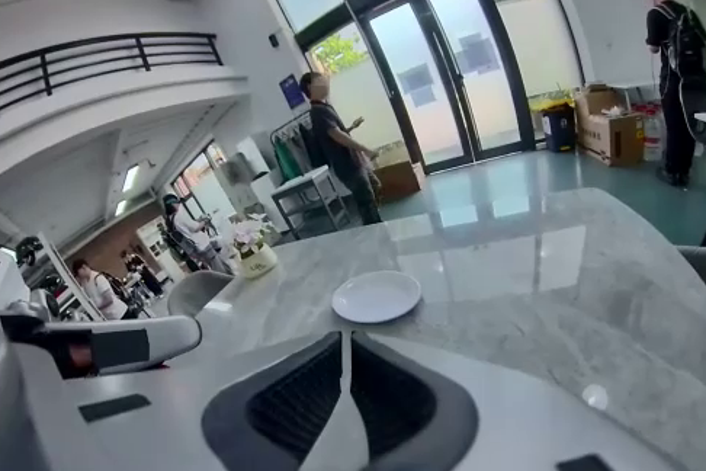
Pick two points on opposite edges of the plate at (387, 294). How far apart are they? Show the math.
True size ≈ 17.0 cm
Edges: (332, 304), (420, 289)
Apparent size = √((420 - 332)² + (304 - 289)²) = 89 px
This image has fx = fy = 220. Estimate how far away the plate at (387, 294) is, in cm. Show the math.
Distance from the camera = focal length · true size / apparent size = 220 · 17.0 / 89 = 42.0 cm
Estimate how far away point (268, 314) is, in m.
0.49
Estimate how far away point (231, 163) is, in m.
3.40
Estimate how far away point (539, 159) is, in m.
2.11
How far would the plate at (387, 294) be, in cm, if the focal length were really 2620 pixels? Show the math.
Distance from the camera = focal length · true size / apparent size = 2620 · 17.0 / 89 = 500.4 cm
